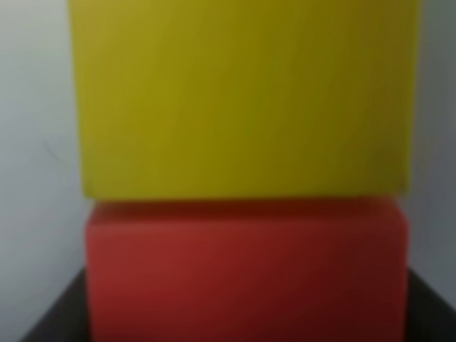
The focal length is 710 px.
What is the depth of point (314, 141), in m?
0.09
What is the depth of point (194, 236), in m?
0.09
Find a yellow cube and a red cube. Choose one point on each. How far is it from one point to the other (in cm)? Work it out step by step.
Yellow cube: pixel (246, 22), depth ≈ 8.7 cm
Red cube: pixel (246, 291), depth ≈ 9.7 cm
Difference in the image plane ≈ 3.5 cm
Depth difference = 9.7 - 8.7 = 1.0 cm
Straight-line distance = √(difference in the image plane² + depth difference²) = √(3.5² + 1.0²) = 3.6 cm
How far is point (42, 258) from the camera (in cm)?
12.2
